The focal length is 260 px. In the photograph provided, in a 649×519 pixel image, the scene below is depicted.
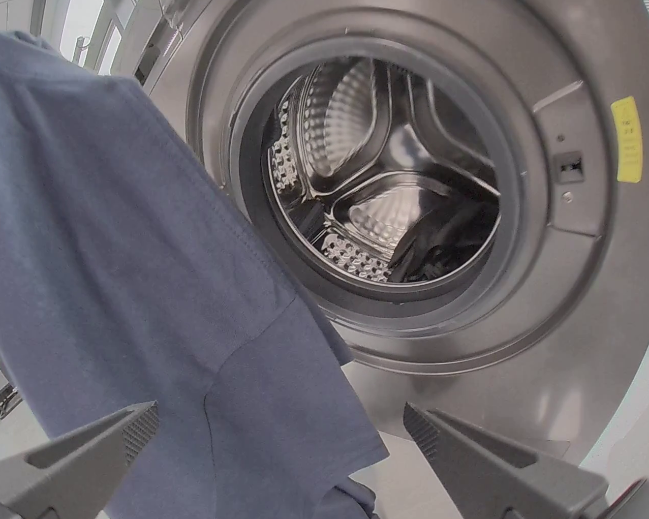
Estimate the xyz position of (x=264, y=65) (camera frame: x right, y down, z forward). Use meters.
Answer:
(-0.049, -0.183, 0.210)

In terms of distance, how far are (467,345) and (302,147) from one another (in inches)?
19.65

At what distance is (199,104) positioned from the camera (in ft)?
0.88

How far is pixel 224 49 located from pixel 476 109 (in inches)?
9.31

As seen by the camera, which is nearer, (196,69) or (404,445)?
(196,69)

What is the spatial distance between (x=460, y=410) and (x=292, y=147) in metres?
0.58

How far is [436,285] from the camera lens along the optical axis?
0.32 metres

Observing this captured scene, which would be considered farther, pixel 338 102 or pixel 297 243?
pixel 338 102

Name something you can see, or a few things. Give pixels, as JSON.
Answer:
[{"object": "shirt", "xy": [140, 289]}]

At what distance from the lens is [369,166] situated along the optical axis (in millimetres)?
523

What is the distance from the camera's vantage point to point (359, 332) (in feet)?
1.15

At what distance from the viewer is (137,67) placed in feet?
0.83

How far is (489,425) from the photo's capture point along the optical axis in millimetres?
306

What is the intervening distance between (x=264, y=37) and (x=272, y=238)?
249mm

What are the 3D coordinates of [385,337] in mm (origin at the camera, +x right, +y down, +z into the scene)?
(81, 98, 332)

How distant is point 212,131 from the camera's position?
28.8 cm

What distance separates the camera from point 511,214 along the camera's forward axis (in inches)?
7.32

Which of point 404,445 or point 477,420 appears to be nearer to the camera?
point 477,420
